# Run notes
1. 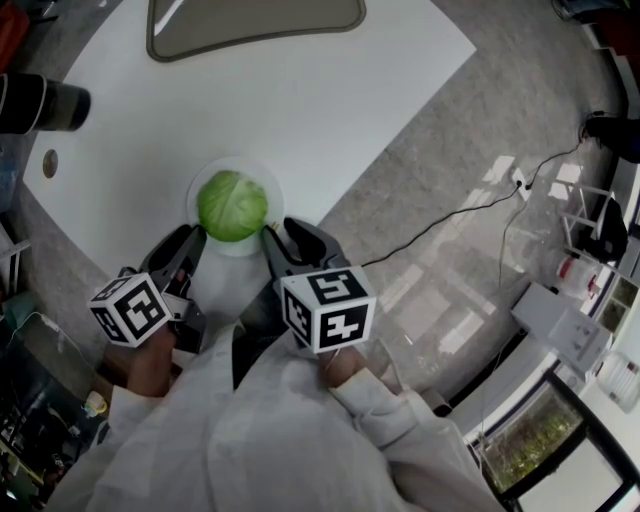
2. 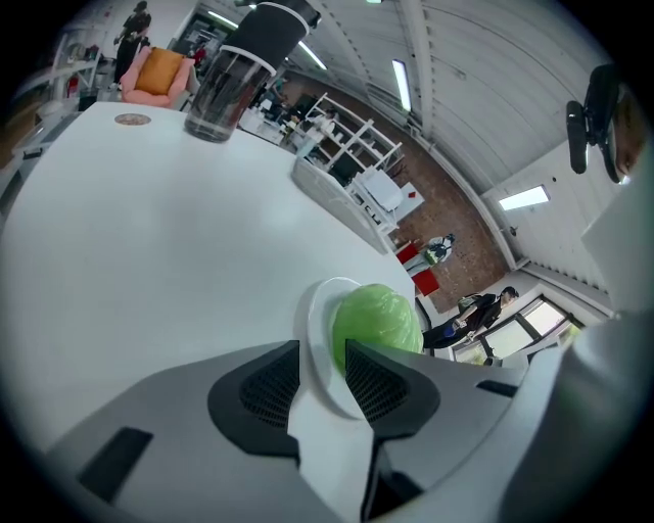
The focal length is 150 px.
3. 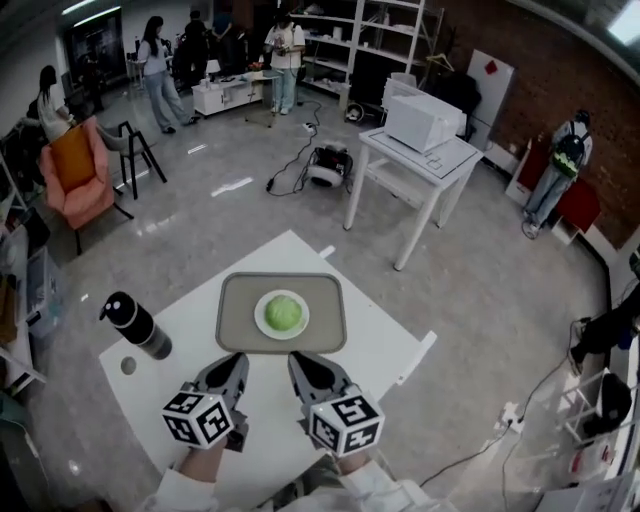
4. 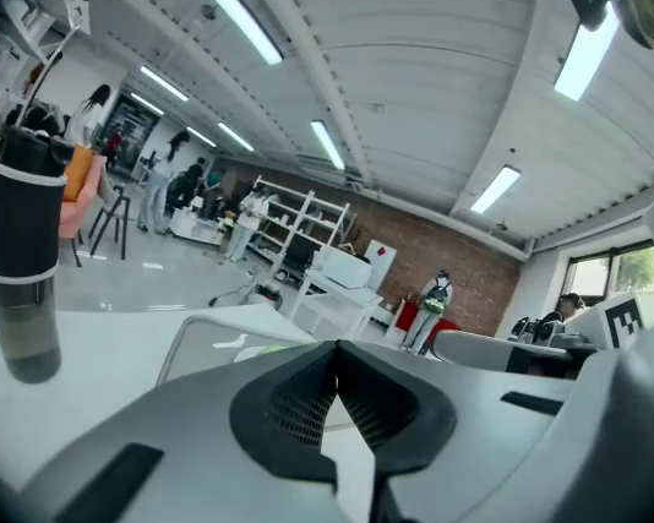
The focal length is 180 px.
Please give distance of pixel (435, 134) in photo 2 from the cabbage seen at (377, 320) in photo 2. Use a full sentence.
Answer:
The real-world distance between pixel (435, 134) in photo 2 and the cabbage seen at (377, 320) in photo 2 is approximately 436 centimetres.
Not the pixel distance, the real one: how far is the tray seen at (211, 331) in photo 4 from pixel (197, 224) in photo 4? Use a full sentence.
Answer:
The tray seen at (211, 331) in photo 4 and pixel (197, 224) in photo 4 sit about 338 centimetres from each other.
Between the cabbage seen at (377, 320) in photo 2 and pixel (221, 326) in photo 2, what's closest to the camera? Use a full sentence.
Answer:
Between the cabbage seen at (377, 320) in photo 2 and pixel (221, 326) in photo 2, the one more in the foreground is pixel (221, 326) in photo 2.
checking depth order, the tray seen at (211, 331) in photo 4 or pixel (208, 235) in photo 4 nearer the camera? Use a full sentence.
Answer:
Out of the tray seen at (211, 331) in photo 4 and pixel (208, 235) in photo 4, closest to the camera is the tray seen at (211, 331) in photo 4.
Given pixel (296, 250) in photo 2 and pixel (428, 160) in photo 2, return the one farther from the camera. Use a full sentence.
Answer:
Comparing pixel (296, 250) in photo 2 with pixel (428, 160) in photo 2, the object at greater depth is pixel (428, 160) in photo 2.
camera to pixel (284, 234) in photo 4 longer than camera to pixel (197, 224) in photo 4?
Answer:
yep
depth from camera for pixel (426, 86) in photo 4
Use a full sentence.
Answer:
The range from the camera to pixel (426, 86) in photo 4 is 119 centimetres.
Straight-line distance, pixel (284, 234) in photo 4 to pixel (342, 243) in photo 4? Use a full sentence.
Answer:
The segment joining pixel (284, 234) in photo 4 and pixel (342, 243) in photo 4 has a length of 146 centimetres.
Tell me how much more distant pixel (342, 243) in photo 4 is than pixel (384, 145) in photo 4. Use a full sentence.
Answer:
Along the depth axis, pixel (342, 243) in photo 4 lies beyond pixel (384, 145) in photo 4 by 136 centimetres.
